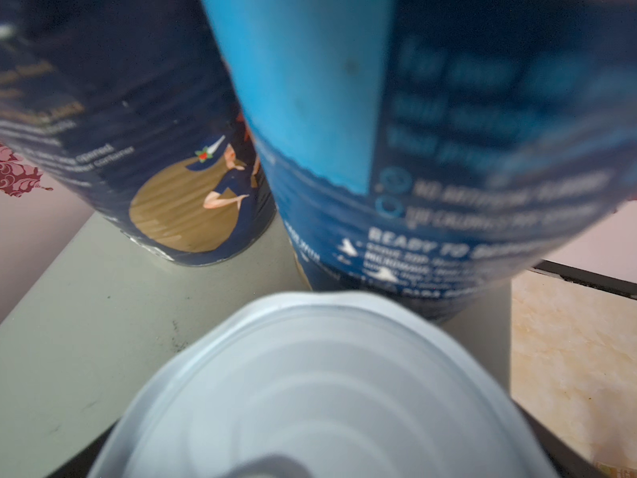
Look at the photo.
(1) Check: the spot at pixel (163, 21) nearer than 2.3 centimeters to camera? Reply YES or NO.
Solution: NO
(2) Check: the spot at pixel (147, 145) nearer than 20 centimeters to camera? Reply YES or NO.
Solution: YES
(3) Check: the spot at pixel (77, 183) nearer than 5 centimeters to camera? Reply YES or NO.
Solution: NO
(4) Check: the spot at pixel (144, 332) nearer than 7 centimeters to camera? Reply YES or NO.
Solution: NO
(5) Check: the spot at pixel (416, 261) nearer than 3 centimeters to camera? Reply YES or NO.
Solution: NO
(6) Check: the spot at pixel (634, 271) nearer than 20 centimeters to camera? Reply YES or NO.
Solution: NO
